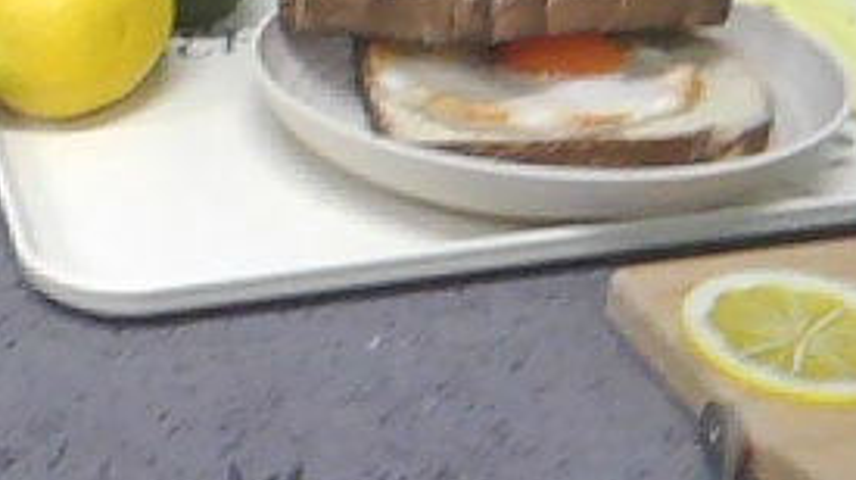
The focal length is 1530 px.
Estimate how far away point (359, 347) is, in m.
0.42
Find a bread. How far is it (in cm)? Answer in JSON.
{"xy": [437, 7], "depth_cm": 47.0}
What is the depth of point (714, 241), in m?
0.48
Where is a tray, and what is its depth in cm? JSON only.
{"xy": [172, 204], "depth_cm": 48.4}
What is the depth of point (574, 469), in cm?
37.2
